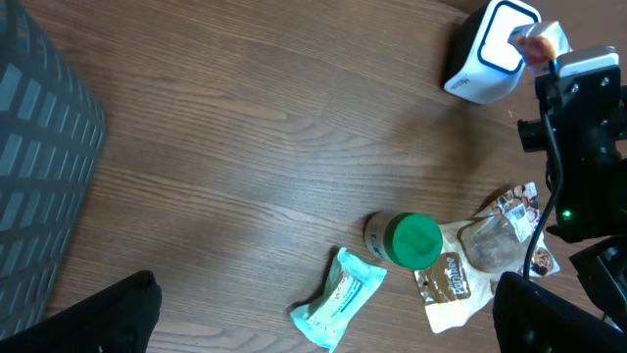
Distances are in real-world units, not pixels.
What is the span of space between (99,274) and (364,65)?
43.5 centimetres

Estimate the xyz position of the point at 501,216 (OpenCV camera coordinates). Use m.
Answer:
(0.275, 0.057, 0.467)

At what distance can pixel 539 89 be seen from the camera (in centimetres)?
31.2

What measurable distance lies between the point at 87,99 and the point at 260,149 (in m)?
0.190

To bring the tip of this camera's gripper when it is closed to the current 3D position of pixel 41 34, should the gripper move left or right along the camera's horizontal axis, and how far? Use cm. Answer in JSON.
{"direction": "left", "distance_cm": 19.8}

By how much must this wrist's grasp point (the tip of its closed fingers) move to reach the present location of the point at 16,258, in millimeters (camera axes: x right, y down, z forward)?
(-237, 31, 156)

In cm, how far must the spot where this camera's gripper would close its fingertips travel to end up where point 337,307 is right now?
32.2

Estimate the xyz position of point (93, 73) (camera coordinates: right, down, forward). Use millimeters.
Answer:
(-266, -125, 377)

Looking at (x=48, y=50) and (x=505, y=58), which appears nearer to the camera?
(x=48, y=50)

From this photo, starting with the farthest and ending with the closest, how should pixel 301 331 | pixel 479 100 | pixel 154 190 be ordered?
1. pixel 479 100
2. pixel 301 331
3. pixel 154 190

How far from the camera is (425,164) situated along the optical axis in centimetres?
47.6

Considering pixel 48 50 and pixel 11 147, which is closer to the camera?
pixel 11 147

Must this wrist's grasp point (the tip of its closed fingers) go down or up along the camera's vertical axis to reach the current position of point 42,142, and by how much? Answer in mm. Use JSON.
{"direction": "up", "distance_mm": 60}

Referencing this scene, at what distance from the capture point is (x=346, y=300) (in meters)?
0.394

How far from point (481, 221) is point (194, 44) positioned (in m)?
0.472

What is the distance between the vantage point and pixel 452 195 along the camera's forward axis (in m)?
0.482

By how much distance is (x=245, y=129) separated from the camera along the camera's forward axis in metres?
0.416

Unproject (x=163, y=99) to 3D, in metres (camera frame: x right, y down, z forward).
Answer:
(-0.189, -0.097, 0.394)

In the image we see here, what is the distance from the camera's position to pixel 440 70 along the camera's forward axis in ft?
1.623

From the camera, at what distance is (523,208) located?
47.1 centimetres

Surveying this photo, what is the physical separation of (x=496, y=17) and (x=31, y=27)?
49.8 centimetres

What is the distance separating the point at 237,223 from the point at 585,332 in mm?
377

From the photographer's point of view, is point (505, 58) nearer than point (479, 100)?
Yes

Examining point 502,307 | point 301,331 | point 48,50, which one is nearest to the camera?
point 502,307

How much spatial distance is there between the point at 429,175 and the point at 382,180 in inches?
3.05

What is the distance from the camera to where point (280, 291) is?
0.411 meters

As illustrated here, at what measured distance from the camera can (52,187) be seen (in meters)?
0.275
